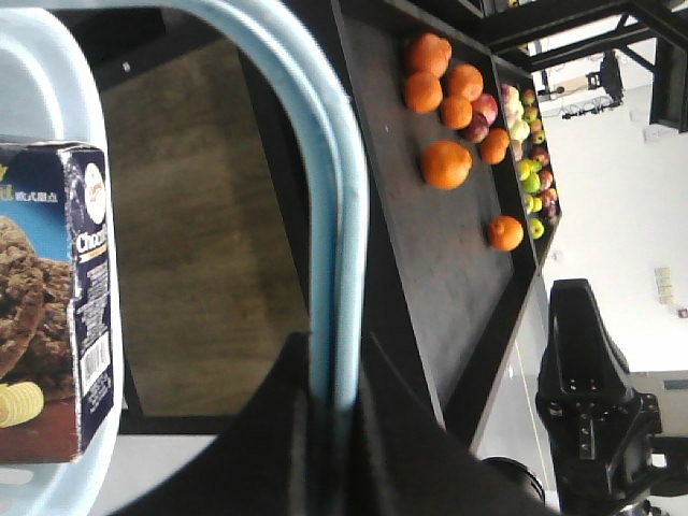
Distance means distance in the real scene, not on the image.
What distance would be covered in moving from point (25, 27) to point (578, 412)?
0.333 m

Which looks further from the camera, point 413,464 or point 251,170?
point 251,170

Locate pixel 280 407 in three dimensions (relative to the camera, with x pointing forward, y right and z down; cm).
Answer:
(8.4, -0.8, 2.7)

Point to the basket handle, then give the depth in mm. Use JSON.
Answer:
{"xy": [346, 215], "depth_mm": 87}

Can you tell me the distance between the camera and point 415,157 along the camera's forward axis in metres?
1.030

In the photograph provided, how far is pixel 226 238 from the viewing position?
845 mm

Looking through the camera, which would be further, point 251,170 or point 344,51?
point 251,170

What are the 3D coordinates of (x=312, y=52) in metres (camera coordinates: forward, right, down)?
(0.083, -0.003, -0.029)

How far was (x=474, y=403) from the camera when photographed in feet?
2.985

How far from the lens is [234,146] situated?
31.61 inches

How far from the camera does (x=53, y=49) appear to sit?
194mm

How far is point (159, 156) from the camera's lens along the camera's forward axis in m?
0.871

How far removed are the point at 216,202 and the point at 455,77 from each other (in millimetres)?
691

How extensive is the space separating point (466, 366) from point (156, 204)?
26.06 inches

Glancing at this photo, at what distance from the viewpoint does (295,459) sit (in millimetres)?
71

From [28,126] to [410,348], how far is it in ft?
1.869

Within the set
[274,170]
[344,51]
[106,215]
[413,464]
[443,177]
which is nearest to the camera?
[413,464]

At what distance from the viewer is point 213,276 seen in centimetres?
87.3
